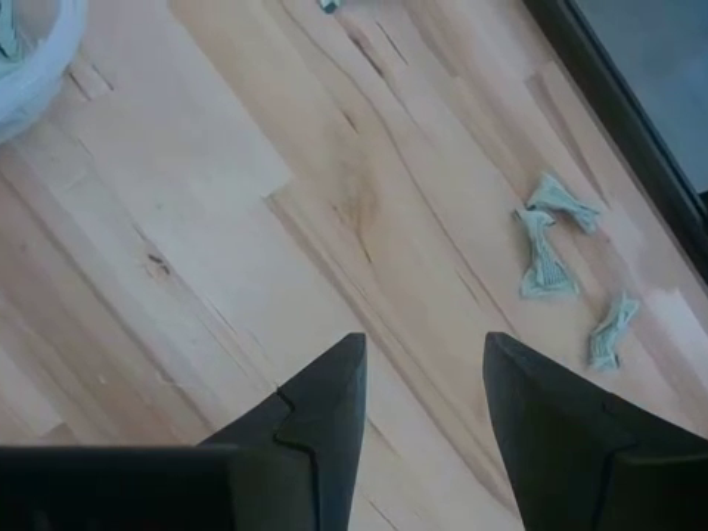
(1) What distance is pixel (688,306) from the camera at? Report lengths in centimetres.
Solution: 33.0
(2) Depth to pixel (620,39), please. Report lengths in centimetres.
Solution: 192.0
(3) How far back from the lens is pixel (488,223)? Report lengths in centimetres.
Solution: 27.1
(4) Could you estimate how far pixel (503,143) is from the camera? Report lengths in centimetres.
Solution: 29.0
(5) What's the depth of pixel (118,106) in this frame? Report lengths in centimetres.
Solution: 20.4
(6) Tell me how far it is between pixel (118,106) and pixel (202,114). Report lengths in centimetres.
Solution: 3.3
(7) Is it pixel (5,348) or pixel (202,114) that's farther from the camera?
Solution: pixel (202,114)
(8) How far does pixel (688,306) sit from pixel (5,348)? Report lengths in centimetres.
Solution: 39.7
